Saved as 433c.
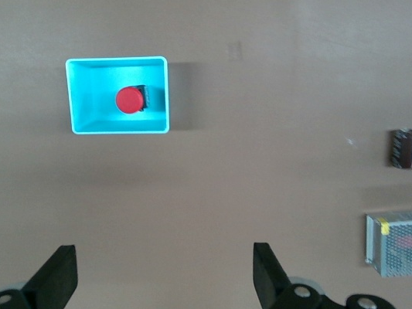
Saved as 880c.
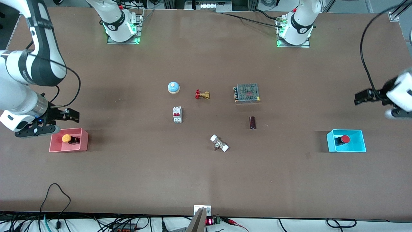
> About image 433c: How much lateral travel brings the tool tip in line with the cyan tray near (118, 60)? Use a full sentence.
The arm's lateral step to align the jaws with the cyan tray near (118, 60) is 8.5 cm to the left.
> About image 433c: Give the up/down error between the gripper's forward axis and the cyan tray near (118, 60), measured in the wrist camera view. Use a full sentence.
Aligning the fingers with the cyan tray near (118, 60), as seen in the wrist camera, takes a vertical move of 14.8 cm up.
